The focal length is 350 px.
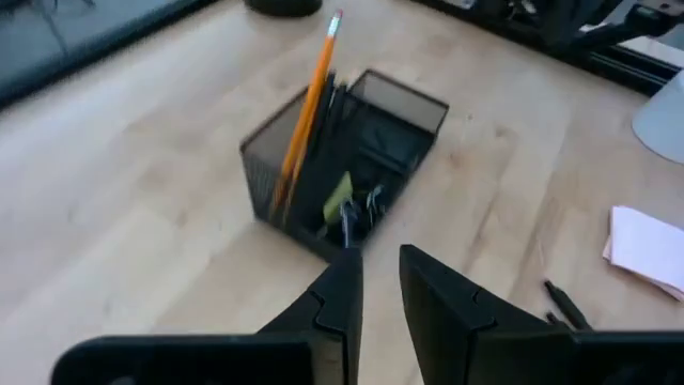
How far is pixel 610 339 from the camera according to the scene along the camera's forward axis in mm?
35

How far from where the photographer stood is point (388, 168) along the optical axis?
37.3cm

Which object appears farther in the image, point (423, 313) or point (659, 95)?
point (659, 95)

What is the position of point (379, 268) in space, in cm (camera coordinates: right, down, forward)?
(3.2, 6.6, 31.4)

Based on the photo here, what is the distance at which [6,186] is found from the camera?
32.0 cm

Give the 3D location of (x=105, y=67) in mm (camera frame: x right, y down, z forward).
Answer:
(-296, -159, 423)

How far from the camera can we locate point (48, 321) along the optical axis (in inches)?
10.30

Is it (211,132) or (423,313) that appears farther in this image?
(211,132)

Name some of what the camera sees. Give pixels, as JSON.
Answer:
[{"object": "orange pencil", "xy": [308, 107]}]

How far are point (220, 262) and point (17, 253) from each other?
16.7 centimetres

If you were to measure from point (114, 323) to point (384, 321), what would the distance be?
213 mm

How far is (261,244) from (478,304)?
0.270 m

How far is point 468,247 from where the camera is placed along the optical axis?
0.336 meters

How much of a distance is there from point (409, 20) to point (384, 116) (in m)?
0.257

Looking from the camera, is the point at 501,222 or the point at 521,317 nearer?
the point at 521,317

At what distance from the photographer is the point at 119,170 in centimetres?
34.3

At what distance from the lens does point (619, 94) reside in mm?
509

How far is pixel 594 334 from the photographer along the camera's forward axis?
0.117 feet
